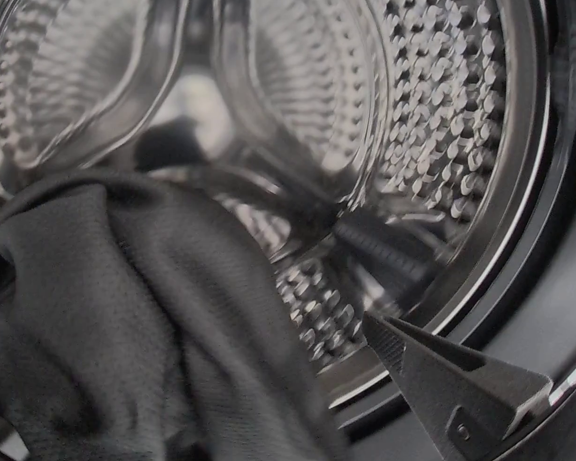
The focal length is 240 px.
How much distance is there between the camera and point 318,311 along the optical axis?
0.319 meters

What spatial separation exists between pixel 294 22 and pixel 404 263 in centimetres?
27.8

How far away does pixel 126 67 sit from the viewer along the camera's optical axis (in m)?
0.154

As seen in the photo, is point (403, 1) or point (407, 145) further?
point (407, 145)

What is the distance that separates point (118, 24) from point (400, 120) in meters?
0.331

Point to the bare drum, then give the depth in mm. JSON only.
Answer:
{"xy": [403, 22], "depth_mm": 203}

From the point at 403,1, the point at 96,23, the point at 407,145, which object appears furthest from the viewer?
the point at 407,145

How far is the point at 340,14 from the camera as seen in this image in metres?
0.228

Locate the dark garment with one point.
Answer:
[150,341]

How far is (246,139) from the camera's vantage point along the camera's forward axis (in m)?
0.236

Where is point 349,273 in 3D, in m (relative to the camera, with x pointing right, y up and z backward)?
(0.085, -0.060, -0.336)

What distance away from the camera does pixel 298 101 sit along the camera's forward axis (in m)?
0.253

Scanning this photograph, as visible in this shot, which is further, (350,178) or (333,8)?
(350,178)

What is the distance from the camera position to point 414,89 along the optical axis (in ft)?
0.817

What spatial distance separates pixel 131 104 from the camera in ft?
0.551

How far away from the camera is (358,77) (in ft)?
0.911

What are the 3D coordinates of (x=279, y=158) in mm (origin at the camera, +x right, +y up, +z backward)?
(-9, 81, -271)

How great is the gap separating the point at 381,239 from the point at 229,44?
10.27 inches

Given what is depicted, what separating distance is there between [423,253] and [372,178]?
14.0 cm
